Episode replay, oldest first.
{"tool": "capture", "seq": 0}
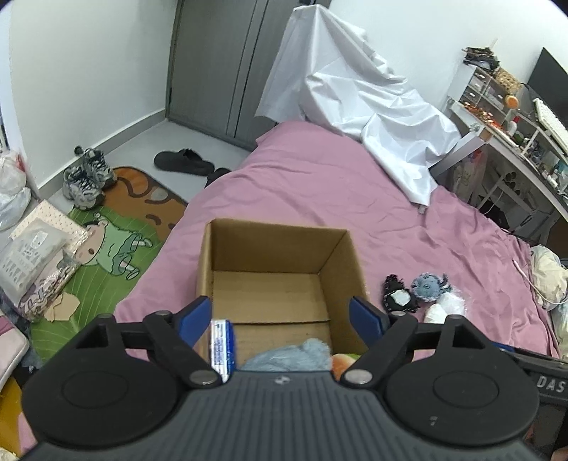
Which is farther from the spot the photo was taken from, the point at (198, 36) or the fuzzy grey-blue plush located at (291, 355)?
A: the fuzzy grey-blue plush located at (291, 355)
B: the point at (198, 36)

B

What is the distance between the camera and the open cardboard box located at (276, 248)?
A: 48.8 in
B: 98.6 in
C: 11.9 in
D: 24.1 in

C

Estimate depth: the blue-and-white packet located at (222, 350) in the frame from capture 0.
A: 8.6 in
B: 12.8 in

A

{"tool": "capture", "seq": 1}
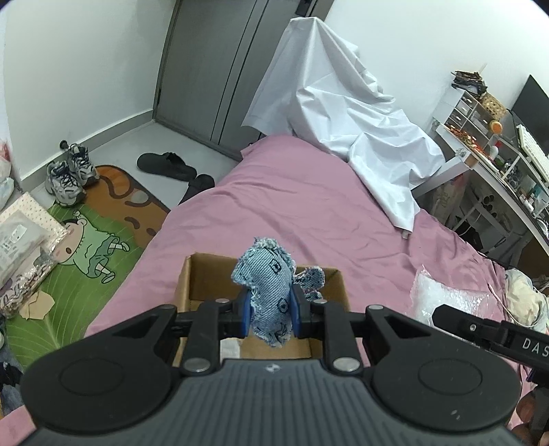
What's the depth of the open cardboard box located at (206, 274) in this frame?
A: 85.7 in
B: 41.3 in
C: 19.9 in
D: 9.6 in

D

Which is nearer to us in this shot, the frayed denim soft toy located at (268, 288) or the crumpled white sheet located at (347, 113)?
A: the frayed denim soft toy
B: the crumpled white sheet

A

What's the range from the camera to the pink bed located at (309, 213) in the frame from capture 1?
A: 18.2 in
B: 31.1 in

A

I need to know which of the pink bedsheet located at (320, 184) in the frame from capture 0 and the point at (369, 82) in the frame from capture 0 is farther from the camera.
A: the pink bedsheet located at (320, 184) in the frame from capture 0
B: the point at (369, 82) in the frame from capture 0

B

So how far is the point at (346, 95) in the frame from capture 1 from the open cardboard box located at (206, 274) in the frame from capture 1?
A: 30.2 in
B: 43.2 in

A

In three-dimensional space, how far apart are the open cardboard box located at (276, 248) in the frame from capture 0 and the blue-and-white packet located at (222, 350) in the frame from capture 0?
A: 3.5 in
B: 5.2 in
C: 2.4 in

B

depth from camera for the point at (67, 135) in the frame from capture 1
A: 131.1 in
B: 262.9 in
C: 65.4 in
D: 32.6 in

D

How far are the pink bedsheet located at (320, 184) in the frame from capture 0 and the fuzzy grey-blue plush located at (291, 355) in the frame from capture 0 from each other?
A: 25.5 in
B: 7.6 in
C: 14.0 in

C

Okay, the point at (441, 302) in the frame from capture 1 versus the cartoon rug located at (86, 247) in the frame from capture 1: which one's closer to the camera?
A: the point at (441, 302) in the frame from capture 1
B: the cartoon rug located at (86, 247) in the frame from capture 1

A

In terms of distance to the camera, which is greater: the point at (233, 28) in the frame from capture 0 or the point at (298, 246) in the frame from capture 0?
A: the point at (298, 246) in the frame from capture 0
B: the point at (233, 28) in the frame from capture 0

B

